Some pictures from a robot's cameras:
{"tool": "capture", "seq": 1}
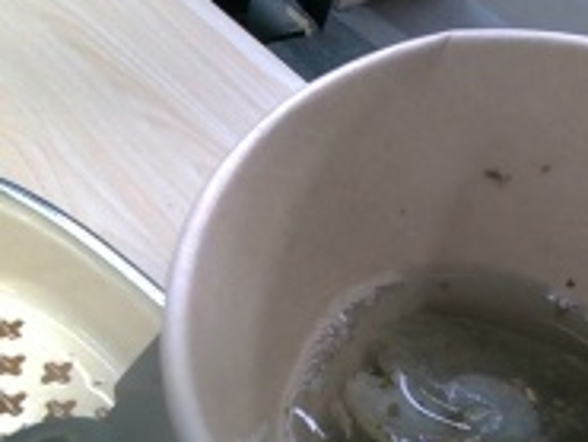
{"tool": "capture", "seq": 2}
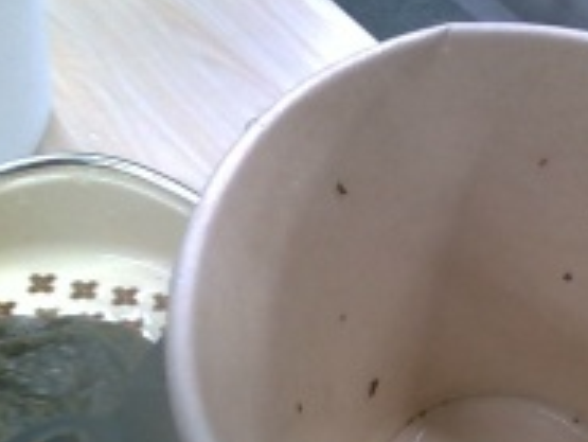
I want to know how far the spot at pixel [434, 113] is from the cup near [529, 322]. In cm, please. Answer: Roughly 5.5 cm.
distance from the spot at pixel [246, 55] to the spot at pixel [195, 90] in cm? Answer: Roughly 4.6 cm.
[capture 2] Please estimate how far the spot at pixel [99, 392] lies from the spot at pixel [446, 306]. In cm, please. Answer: Roughly 10.2 cm.
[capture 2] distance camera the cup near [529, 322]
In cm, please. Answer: Roughly 12.8 cm.
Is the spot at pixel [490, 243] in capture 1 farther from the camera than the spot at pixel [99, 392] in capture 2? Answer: No.
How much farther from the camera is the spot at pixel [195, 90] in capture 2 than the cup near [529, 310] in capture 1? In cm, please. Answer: 30.2 cm.
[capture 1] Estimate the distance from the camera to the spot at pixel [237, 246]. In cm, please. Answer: Roughly 8.3 cm.
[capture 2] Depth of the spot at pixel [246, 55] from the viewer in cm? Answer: Roughly 44.9 cm.
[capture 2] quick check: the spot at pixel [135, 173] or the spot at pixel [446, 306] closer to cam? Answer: The spot at pixel [446, 306].
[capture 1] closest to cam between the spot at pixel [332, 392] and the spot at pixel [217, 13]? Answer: The spot at pixel [332, 392].
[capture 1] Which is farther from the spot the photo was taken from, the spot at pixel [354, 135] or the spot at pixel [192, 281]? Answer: The spot at pixel [354, 135].
